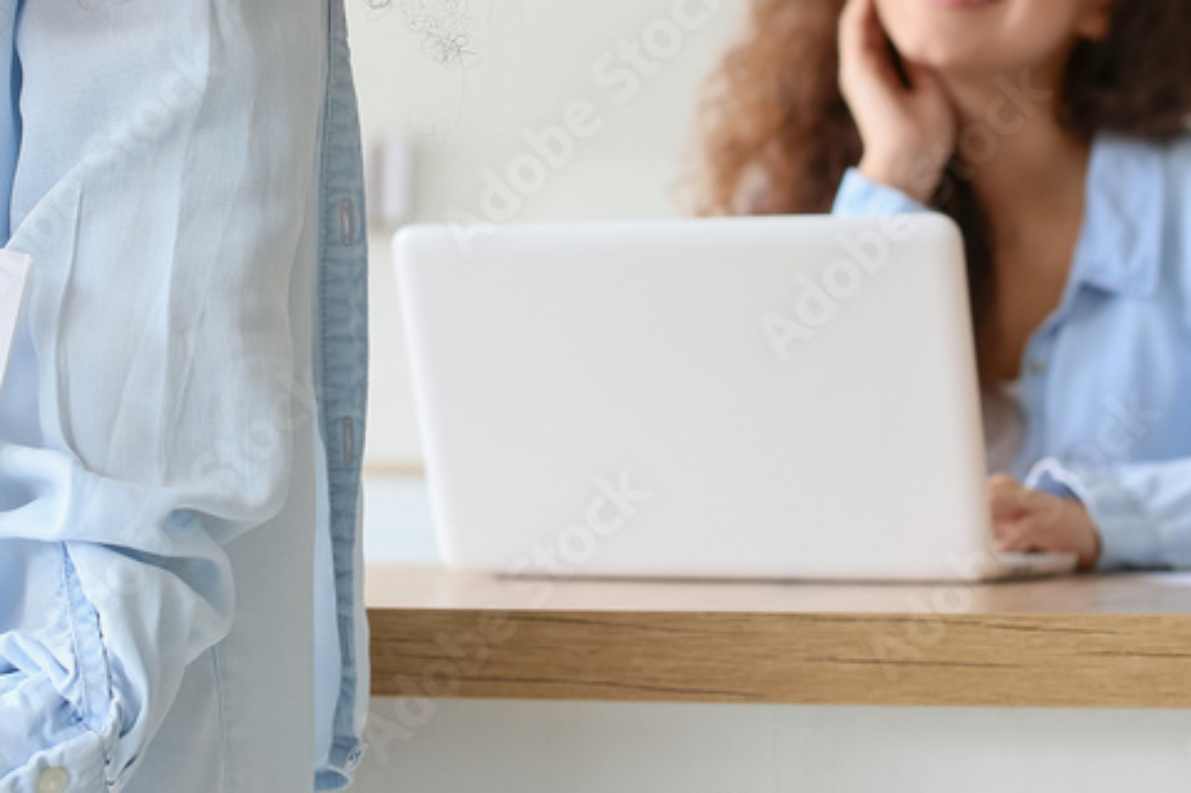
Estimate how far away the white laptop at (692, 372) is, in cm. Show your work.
Endpoints: (394, 240), (1071, 564)
True size: about 40.9 cm
Apparent size = sqrt((1071 - 394)^2 + (564 - 240)^2) = 751 px
Focal length: about 1920 px
Distance from the camera = focal length * true size / apparent size = 1920 * 40.9 / 751 = 104.6 cm
